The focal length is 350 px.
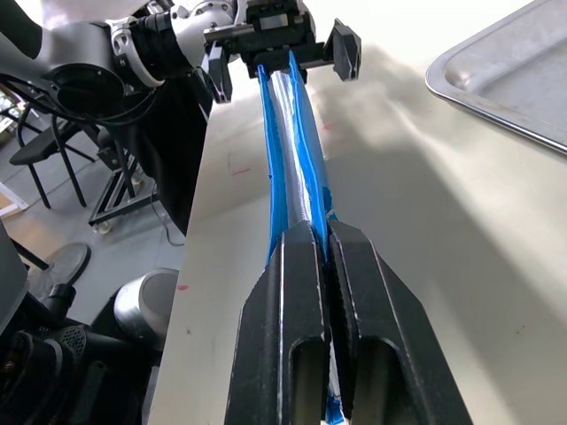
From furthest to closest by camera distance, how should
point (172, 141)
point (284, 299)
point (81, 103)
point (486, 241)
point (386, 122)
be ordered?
1. point (172, 141)
2. point (81, 103)
3. point (386, 122)
4. point (486, 241)
5. point (284, 299)

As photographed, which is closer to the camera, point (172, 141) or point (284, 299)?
point (284, 299)

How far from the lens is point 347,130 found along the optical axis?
0.885 ft

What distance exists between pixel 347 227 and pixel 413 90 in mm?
226

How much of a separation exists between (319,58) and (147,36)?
173 mm

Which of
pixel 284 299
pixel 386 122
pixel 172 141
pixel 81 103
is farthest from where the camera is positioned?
pixel 172 141

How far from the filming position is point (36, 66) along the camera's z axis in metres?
0.28

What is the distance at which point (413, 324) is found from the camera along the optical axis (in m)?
0.06

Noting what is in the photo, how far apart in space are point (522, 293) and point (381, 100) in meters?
0.19

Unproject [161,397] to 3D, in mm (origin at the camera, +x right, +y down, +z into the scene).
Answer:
(-61, 94, 173)

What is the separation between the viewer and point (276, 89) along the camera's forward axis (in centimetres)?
18.7

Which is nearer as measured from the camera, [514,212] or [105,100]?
[514,212]

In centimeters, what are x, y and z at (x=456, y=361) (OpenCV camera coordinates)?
(6.5, 5.7, 12.8)

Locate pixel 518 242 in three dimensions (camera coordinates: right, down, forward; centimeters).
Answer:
(10.3, 1.4, 15.0)

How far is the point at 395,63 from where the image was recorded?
1.042ft

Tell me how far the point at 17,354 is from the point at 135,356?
0.350 feet

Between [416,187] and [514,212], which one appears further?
[416,187]

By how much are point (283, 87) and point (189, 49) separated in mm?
185

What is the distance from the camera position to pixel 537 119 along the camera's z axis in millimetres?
197

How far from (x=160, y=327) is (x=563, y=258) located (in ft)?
1.16

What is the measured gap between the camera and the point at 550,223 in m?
0.15

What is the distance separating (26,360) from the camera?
26.6 centimetres

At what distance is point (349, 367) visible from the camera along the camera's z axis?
62mm
